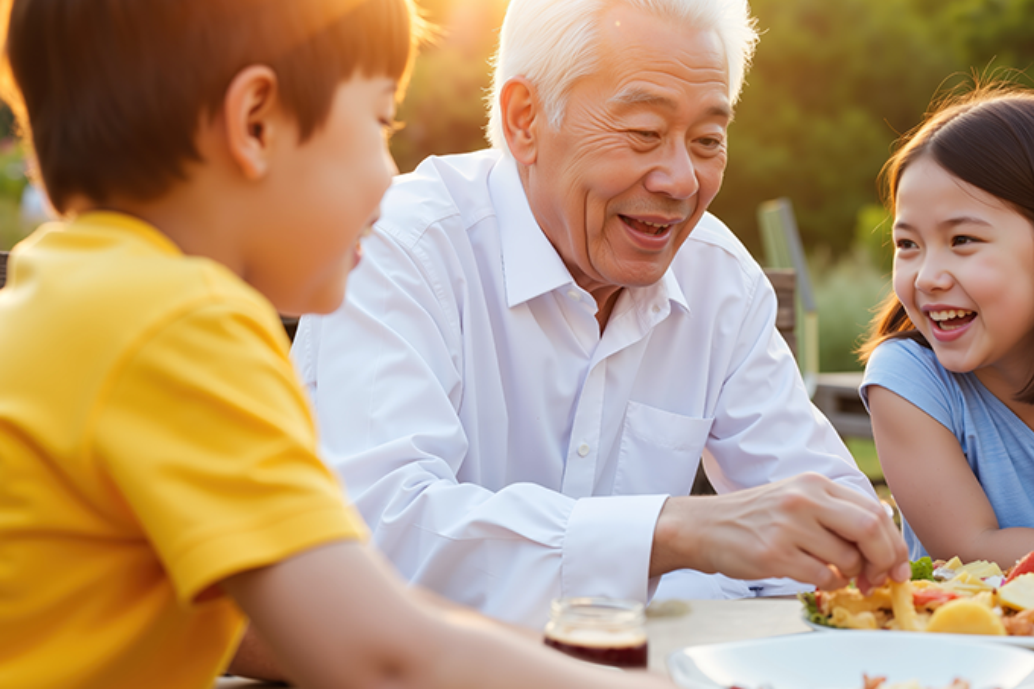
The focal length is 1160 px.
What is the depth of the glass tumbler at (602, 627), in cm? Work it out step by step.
Endpoints: (544, 628), (647, 643)
Physical size ≈ 9.9 cm
Size in pixels = √((647 - 544)² + (643 - 628)²) = 104 px
Distance = focal length × physical size / size in pixels = 1160 × 9.9 / 104 = 110.4 cm
